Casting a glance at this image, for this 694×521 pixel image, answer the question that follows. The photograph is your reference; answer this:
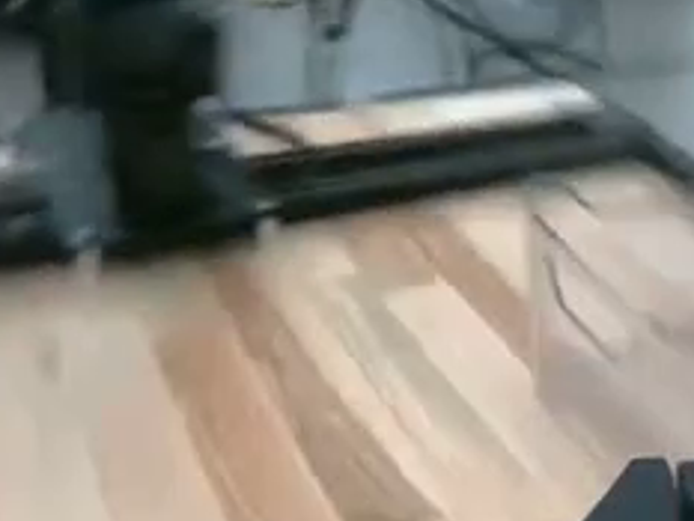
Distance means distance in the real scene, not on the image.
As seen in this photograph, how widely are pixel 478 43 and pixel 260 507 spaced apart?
3.121 m

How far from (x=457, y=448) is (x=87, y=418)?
0.179m

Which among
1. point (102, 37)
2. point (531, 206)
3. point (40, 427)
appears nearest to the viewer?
point (40, 427)

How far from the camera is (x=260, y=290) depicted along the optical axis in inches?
23.92

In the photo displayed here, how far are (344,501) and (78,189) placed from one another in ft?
0.940

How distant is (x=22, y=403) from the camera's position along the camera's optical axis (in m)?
0.519

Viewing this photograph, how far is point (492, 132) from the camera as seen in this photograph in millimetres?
792

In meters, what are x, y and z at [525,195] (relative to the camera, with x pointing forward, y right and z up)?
(0.720, 0.134, 0.049)

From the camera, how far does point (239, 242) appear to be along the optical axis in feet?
2.168

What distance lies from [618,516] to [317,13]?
159.4 centimetres

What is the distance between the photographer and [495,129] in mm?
799

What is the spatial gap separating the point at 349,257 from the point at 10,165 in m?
0.248

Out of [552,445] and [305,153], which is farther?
[305,153]

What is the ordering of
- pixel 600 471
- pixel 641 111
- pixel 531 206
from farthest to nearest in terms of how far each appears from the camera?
pixel 641 111, pixel 531 206, pixel 600 471

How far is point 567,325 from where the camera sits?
1.849 feet

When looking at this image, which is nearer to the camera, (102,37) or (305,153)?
(102,37)

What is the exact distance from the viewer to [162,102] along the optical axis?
2.022 ft

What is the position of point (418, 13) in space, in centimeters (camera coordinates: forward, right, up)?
(356.1, 26.9, 88.0)

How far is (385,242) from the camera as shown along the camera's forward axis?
2.158 feet

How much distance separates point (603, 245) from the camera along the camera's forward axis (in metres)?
0.647

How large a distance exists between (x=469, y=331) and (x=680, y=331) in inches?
4.99

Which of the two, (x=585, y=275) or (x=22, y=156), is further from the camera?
(x=22, y=156)

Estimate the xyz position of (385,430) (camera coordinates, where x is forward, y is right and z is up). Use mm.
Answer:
(488, 20, -85)
